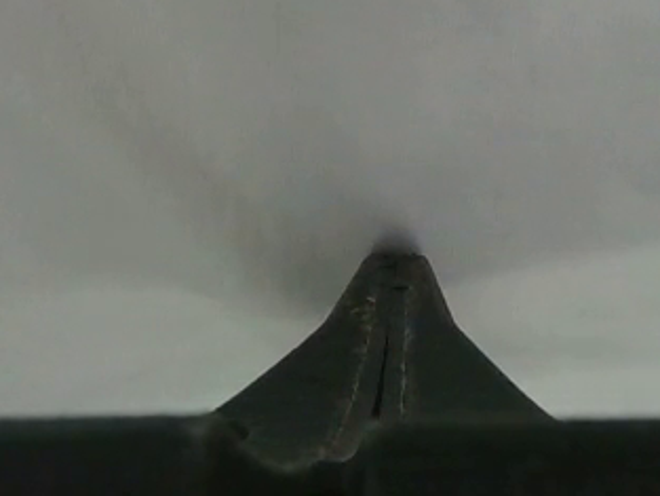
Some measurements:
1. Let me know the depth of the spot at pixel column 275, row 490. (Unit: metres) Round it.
The camera is 0.04 metres from the spot at pixel column 275, row 490.
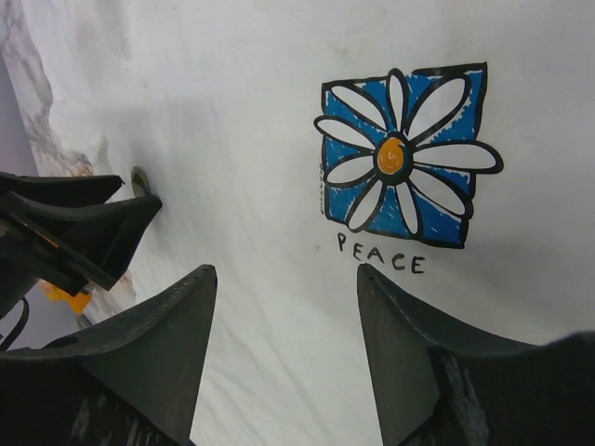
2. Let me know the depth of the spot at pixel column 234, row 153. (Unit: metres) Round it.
The camera is 0.23 metres from the spot at pixel column 234, row 153.
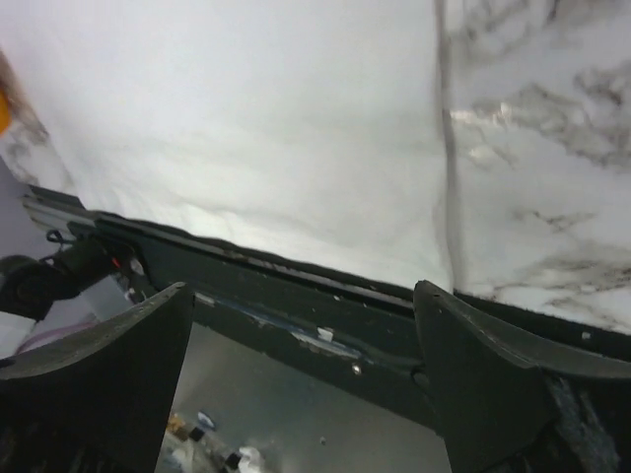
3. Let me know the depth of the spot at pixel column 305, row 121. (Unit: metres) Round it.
The camera is 0.24 metres from the spot at pixel column 305, row 121.
